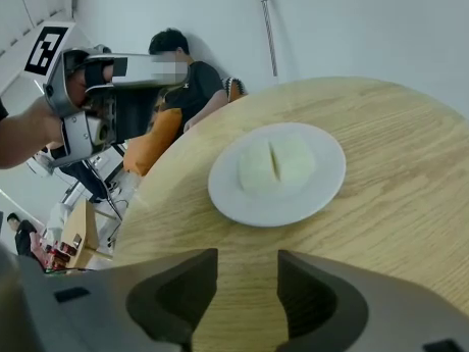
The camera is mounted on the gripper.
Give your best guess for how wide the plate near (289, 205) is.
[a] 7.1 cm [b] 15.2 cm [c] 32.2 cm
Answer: [b]
